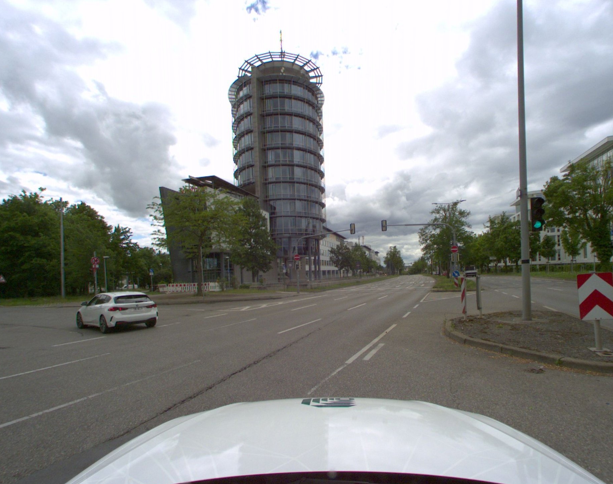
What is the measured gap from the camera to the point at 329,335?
8.41m

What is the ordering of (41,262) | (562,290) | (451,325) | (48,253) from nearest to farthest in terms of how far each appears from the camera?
(451,325)
(562,290)
(41,262)
(48,253)

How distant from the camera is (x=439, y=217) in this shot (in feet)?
155

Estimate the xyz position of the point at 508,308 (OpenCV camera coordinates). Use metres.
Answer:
(7.75, 2.53, 11.79)

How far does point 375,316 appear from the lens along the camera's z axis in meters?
11.9

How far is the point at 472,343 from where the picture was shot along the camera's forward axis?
6237 mm

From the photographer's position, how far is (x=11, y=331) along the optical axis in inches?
549

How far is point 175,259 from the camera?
48.2 metres

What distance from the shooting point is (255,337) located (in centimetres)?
866

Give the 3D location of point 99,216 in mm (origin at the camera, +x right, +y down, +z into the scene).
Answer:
(-31561, -3690, 52125)

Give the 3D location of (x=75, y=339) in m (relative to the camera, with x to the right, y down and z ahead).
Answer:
(-7.67, 3.24, 10.95)

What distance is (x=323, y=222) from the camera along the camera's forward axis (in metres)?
76.1

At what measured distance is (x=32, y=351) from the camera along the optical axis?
9.01 m

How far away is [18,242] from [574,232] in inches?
2181

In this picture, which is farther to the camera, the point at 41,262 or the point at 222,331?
the point at 41,262

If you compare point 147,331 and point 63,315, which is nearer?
point 147,331

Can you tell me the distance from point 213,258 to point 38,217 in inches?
917

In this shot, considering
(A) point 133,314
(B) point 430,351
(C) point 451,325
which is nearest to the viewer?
(B) point 430,351

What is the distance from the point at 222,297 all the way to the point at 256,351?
22467 mm

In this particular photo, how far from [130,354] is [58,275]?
35892 mm

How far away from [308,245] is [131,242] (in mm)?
33115

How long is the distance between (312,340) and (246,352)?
1.70 m

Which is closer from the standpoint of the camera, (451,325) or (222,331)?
(451,325)
